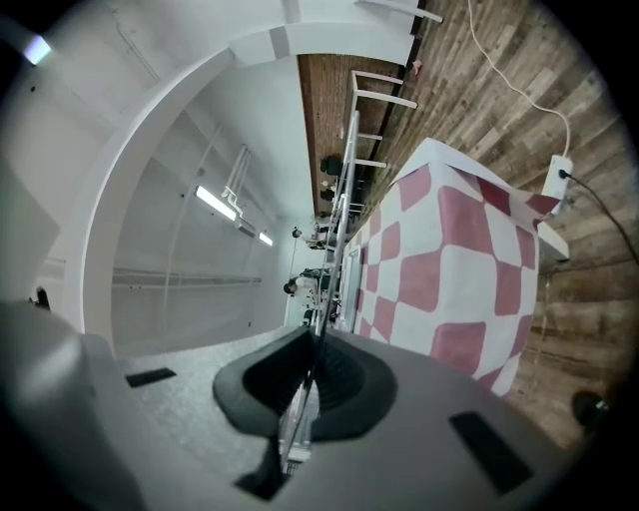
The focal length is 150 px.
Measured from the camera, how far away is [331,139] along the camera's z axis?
2350mm

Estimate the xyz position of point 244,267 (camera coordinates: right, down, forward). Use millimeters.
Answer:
(-2181, 374, 4590)

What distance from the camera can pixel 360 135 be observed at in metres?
2.10

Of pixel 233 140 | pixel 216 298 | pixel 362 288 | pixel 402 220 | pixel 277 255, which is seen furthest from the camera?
pixel 277 255

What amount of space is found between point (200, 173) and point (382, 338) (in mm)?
2832

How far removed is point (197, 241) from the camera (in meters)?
2.56

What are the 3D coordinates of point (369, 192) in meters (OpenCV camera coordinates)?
(1.222, -1.356, 2.900)

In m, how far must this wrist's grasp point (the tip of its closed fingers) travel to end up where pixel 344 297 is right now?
0.54

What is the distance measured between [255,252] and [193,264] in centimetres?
259.9

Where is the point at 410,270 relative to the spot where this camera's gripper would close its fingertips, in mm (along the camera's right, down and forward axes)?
(135, -34, 66)

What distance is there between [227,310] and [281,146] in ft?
14.41

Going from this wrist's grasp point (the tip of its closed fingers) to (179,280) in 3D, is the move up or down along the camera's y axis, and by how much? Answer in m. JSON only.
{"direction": "down", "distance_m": 0.387}

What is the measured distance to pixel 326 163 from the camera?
2.89 m

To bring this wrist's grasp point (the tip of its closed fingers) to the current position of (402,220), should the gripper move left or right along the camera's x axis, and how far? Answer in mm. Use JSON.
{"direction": "right", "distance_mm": 145}

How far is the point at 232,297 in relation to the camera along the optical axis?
4.09 metres

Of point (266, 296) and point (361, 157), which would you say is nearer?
point (361, 157)

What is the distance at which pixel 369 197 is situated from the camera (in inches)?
113.07

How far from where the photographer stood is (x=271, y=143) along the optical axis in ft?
8.19

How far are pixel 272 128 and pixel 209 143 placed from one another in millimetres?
1212

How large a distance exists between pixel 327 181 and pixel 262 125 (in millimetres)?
1963

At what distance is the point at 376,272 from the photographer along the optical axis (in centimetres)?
29.9

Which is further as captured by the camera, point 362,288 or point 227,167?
point 227,167

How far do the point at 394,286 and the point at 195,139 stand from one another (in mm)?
3299

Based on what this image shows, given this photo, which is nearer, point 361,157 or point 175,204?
point 175,204

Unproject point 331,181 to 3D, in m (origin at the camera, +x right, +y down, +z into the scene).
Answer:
(0.499, -1.873, 3.479)

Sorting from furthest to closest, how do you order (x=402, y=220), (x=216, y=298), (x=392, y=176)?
(x=216, y=298) → (x=392, y=176) → (x=402, y=220)

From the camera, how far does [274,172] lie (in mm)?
3346
